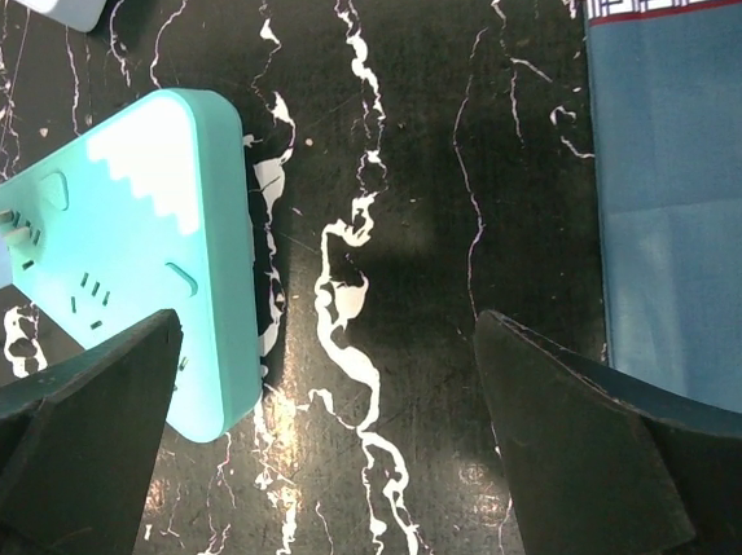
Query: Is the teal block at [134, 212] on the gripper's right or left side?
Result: Left
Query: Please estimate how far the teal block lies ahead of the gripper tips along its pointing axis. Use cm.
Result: About 5.4 cm
